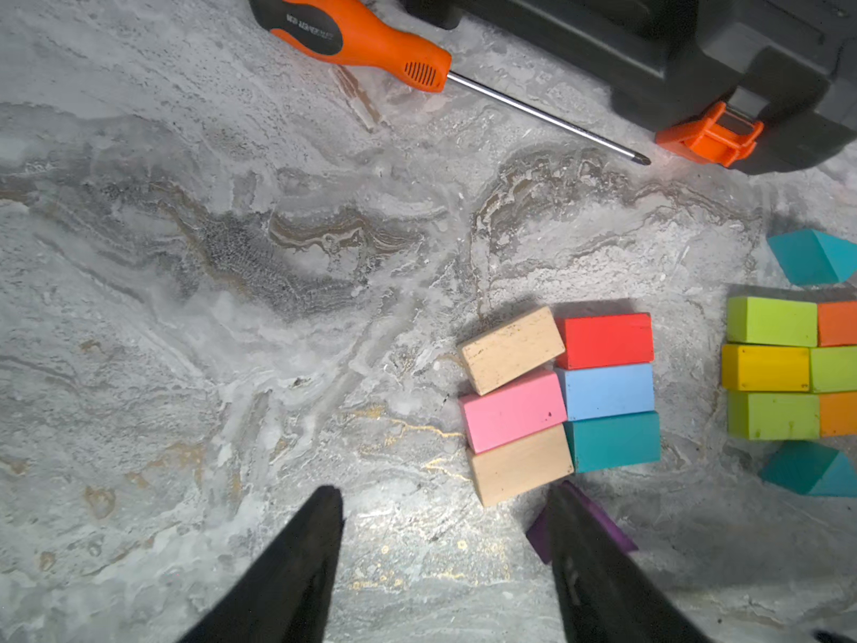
offset from gripper axis to the orange-handled screwdriver	Left by 0.06 meters and up by 0.12 meters
measured depth of the screwdriver shaft	0.22 meters
depth reading for the orange-handled screwdriver	0.19 meters
